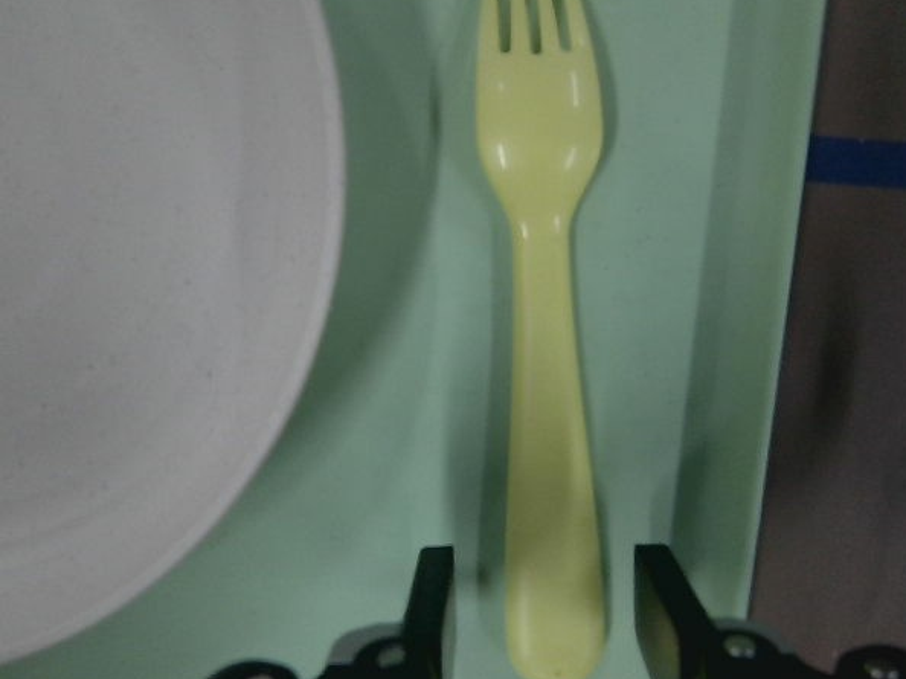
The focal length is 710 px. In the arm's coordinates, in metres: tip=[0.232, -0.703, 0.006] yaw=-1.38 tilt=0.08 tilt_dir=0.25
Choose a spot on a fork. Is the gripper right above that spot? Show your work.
Fork: pixel (537, 86)
Going straight down, the gripper lands at: (544, 588)
Offset right in the picture ≈ 0.000 m
Offset up in the picture ≈ 0.109 m
Picture right, in the arm's axes = (cos(yaw), sin(yaw)) = (cos(-1.38), sin(-1.38)) = (0.190, -0.982)
Picture up, in the arm's axes = (-sin(yaw), cos(yaw)) = (0.982, 0.190)
Move = offset right * picture right + offset up * picture up = 0.000 * (0.190, -0.982) + 0.109 * (0.982, 0.190) = (0.107, 0.021) m
Target = tip + move = (0.232, -0.703) + (0.107, 0.021) = (0.339, -0.682) m
Distance to move = sqrt(0.107^2 + 0.021^2) = 0.109 m
Lined up (within 0.02 m)? 0.109 >= 0.02, so no
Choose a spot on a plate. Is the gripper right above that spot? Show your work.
Plate: pixel (171, 118)
Going straight down, the gripper lands at: (544, 588)
Offset right in the picture ≈ -0.077 m
Offset up in the picture ≈ 0.106 m
Picture right, in the arm's axes = (cos(yaw), sin(yaw)) = (cos(-1.38), sin(-1.38)) = (0.190, -0.982)
Picture up, in the arm's axes = (-sin(yaw), cos(yaw)) = (0.982, 0.190)
Move = offset right * picture right + offset up * picture up = -0.077 * (0.190, -0.982) + 0.106 * (0.982, 0.190) = (0.089, 0.096) m
Target = tip + move = (0.232, -0.703) + (0.089, 0.096) = (0.321, -0.607) m
Distance to move = sqrt(0.089^2 + 0.096^2) = 0.131 m
Lined up (within 0.02 m)? 0.131 >= 0.02, so no
